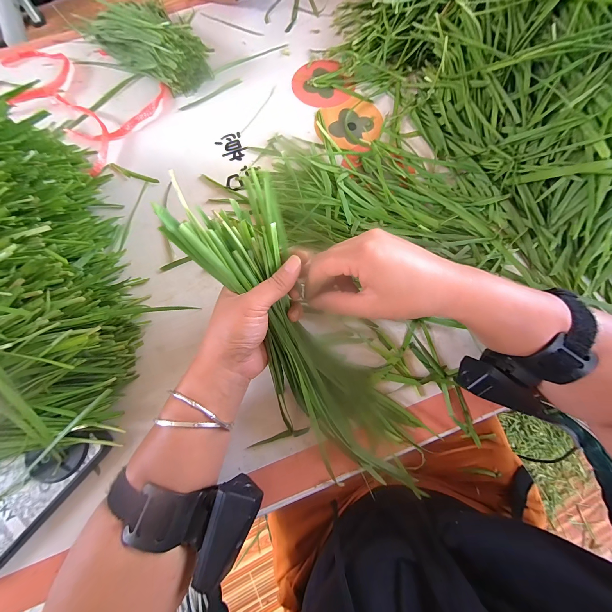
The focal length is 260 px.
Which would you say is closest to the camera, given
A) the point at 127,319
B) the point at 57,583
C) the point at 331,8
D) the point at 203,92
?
the point at 57,583

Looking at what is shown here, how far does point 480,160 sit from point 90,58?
62.1 cm

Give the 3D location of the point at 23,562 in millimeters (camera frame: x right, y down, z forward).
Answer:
(-261, 236, 241)

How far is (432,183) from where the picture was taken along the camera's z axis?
332 mm

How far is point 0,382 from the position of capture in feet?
0.70

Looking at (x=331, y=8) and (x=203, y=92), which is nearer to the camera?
(x=203, y=92)

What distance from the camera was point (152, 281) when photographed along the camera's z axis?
12.25 inches

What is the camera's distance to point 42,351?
0.22 m

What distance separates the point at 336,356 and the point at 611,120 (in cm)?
33.6

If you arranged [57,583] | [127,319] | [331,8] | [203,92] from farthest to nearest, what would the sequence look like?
[331,8], [203,92], [127,319], [57,583]

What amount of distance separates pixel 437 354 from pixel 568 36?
345 mm

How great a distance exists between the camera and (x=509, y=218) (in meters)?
0.30

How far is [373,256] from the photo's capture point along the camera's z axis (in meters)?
0.18

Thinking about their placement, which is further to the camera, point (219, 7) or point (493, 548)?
point (219, 7)

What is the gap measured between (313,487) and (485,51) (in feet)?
1.68

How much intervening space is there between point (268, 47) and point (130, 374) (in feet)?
1.73

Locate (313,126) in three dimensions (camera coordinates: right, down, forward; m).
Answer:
(0.011, -0.251, 0.365)

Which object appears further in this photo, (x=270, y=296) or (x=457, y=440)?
(x=457, y=440)

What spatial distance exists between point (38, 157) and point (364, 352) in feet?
1.29

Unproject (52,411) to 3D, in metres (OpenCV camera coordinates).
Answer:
(-0.239, 0.099, 0.246)

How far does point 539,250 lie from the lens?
0.30m

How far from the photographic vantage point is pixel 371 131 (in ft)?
1.20

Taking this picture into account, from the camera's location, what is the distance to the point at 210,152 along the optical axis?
36.4 centimetres
